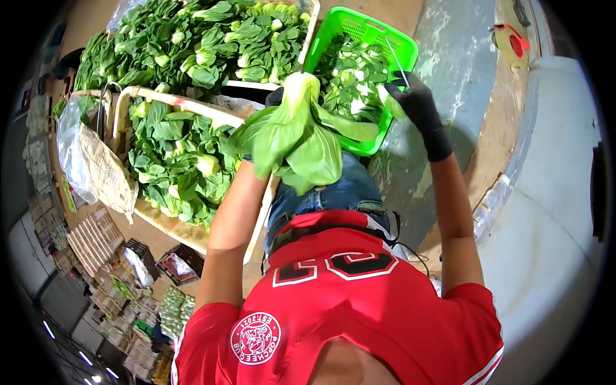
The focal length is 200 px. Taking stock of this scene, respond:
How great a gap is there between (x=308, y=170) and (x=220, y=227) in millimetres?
173

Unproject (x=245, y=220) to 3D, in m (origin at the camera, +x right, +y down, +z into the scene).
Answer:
(-0.098, 0.046, 0.312)

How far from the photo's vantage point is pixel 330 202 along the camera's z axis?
425 mm

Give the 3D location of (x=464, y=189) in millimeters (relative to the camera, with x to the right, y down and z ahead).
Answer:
(269, -6, 254)

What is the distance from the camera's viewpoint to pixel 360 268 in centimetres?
19.8

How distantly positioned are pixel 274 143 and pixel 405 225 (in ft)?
1.848

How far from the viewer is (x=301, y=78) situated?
0.230 m

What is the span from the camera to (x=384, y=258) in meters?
0.209

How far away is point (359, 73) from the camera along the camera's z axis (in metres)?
0.927

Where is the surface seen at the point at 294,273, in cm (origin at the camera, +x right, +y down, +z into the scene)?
(-1.2, 8.8, 20.4)

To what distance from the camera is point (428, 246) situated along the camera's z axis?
0.505 metres

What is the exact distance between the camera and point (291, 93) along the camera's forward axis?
0.239m

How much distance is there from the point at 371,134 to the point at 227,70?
79.3 cm

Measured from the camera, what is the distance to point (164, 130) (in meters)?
0.445

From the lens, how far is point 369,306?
0.160 m
